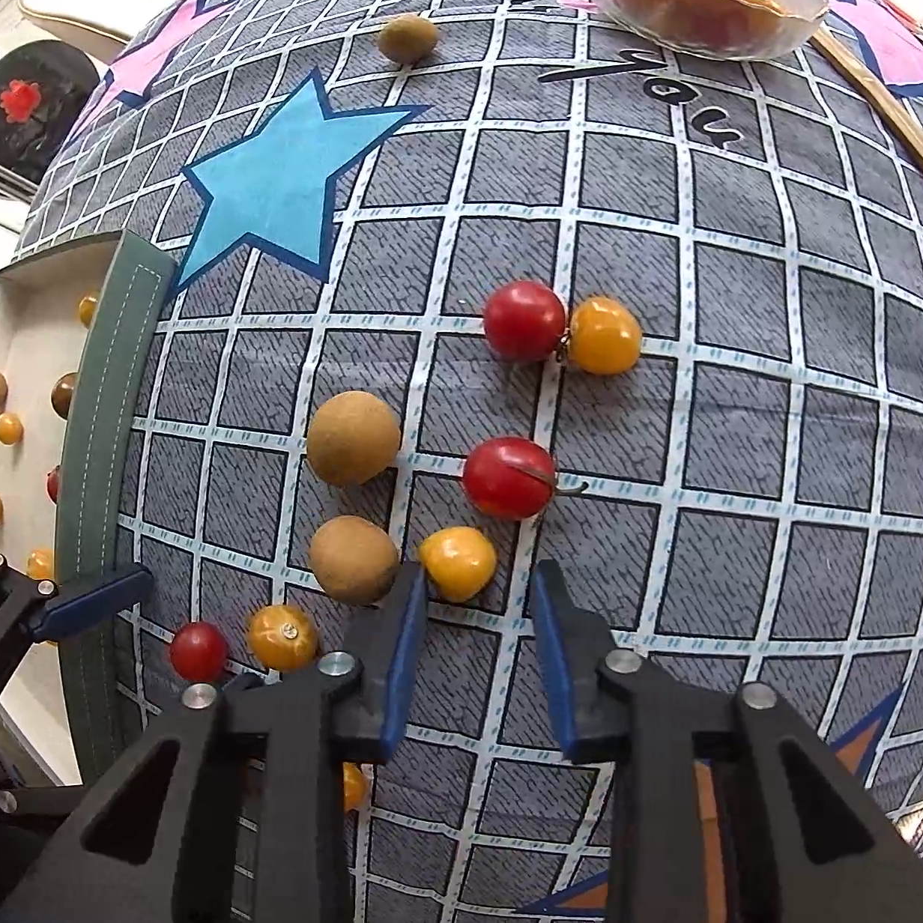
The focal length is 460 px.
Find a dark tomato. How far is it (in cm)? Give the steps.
Location: (506, 471)
Edges: (461, 478), (554, 478)
Span in pixels = 554 - 461 = 93 px
Real span ≈ 2.3 cm
Distance from the camera = focal length · real span / span in pixels = 460 · 2.3 / 93 = 11.4 cm
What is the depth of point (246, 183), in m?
0.16
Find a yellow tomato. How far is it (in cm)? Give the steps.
Location: (456, 556)
Edges: (442, 529), (479, 591)
Span in pixels = √((479 - 442)² + (591 - 529)²) = 72 px
Real span ≈ 1.9 cm
Distance from the camera = focal length · real span / span in pixels = 460 · 1.9 / 72 = 12.1 cm
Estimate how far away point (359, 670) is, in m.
0.08
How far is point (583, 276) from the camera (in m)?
0.13
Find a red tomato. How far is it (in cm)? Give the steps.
Location: (523, 312)
Edges: (484, 321), (566, 321)
Span in pixels = 566 - 484 = 82 px
Real span ≈ 2.1 cm
Distance from the camera = focal length · real span / span in pixels = 460 · 2.1 / 82 = 11.8 cm
